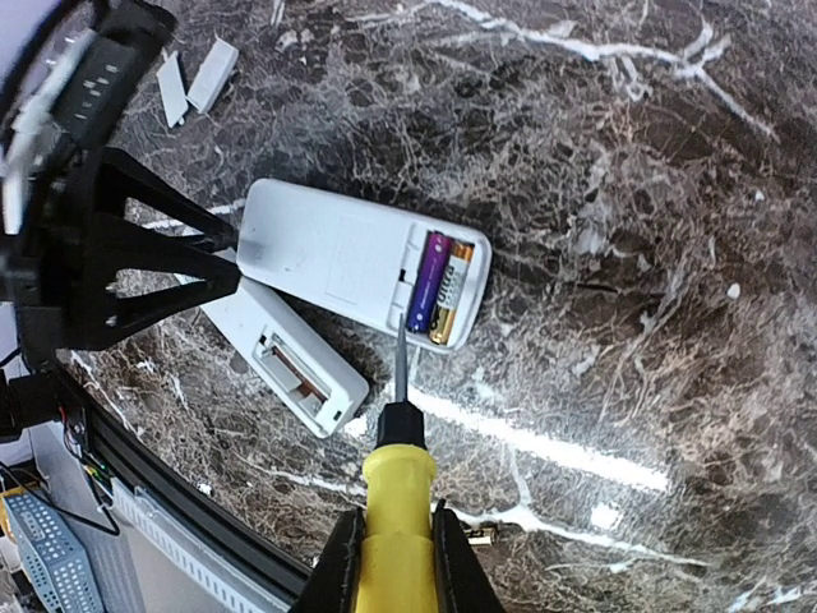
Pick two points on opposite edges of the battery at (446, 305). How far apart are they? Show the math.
Actual size ≈ 4.3 cm
Opposite edges: (436, 342), (463, 243)
Apparent size = √((463 − 436)² + (342 − 243)²) = 103 px
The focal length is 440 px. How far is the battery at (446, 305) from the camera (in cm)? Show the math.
Depth = focal length × actual size / apparent size = 440 × 4.3 / 103 = 18.4 cm
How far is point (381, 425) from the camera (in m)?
0.114
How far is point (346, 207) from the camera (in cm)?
19.4
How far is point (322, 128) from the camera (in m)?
0.216
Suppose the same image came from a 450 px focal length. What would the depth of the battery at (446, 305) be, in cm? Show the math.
Depth = focal length × actual size / apparent size = 450 × 4.3 / 103 = 18.8 cm
